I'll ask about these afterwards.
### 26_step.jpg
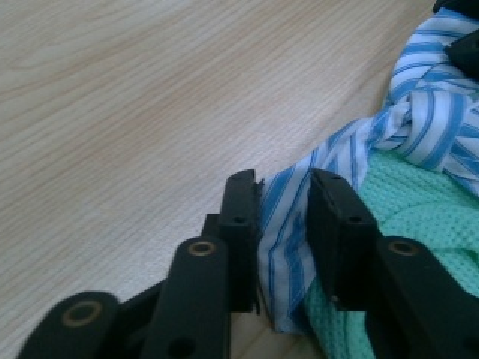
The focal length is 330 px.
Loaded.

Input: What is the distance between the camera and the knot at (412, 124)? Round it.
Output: 9 cm.
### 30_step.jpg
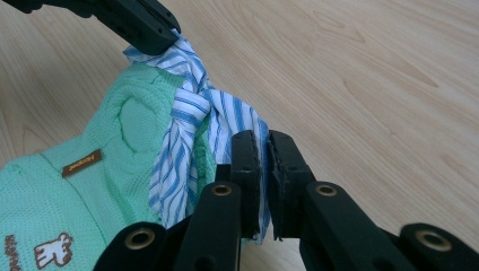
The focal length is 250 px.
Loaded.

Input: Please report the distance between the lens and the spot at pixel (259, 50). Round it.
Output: 23 cm.
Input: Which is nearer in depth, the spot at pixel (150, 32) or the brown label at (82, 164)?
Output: The spot at pixel (150, 32).
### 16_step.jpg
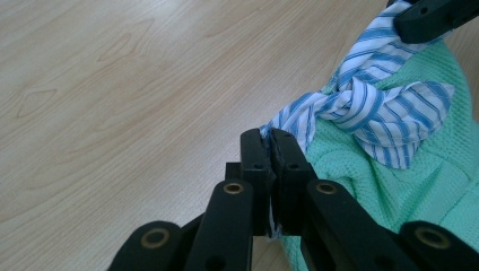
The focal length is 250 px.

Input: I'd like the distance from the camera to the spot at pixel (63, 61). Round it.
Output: 19 cm.
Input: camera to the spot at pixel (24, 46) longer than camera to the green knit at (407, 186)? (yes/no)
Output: Yes.
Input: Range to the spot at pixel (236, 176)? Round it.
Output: 9 cm.
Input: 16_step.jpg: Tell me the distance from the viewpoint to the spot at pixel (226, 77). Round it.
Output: 20 cm.
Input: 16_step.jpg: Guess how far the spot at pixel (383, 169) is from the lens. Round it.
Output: 16 cm.
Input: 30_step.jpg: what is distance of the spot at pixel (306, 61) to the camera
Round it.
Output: 22 cm.
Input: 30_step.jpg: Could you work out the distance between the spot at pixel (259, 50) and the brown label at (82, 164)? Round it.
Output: 18 cm.
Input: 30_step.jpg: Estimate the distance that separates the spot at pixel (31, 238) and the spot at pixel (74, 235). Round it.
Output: 3 cm.
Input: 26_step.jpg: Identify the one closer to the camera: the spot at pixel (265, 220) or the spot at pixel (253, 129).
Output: The spot at pixel (265, 220).
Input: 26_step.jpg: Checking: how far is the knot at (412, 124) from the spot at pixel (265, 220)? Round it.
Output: 5 cm.
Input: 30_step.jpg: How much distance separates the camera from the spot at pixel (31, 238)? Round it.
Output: 17 cm.
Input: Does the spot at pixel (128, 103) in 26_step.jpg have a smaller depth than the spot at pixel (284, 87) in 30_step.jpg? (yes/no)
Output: Yes.
